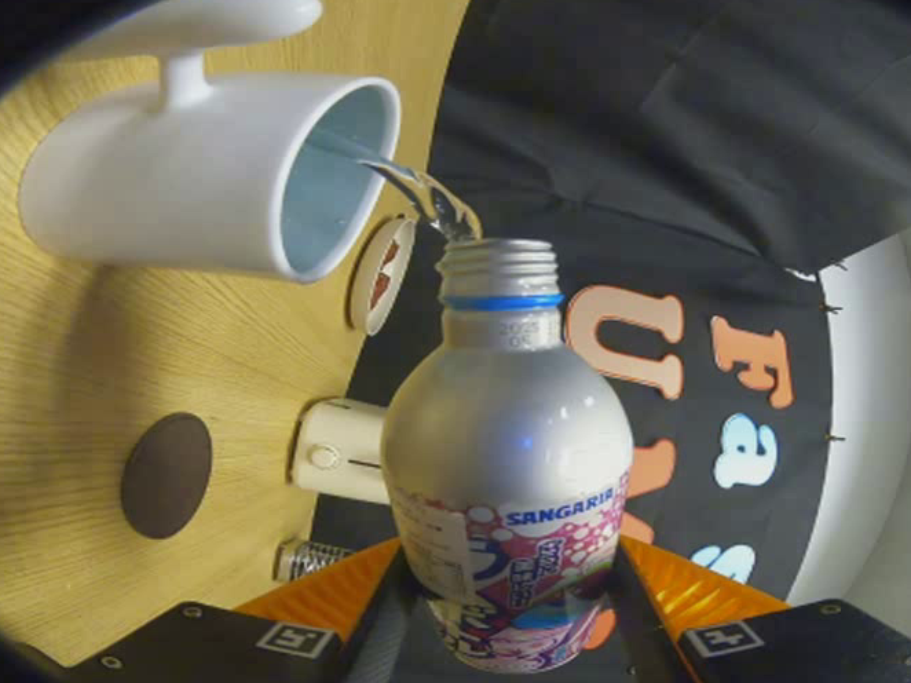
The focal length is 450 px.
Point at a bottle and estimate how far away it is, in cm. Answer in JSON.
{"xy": [509, 446], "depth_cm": 9.2}
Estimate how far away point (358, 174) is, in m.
0.127
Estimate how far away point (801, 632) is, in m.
0.066
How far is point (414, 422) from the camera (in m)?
0.100
